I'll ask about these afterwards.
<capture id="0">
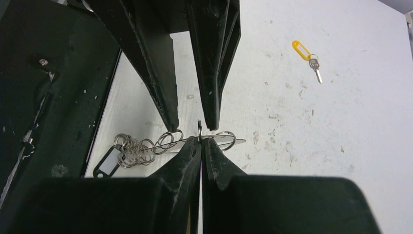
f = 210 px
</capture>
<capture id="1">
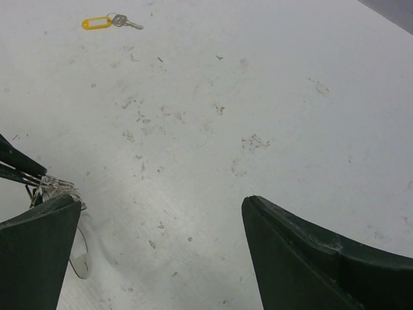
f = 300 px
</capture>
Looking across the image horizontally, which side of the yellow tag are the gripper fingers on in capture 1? right
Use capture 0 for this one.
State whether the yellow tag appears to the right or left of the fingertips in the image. right
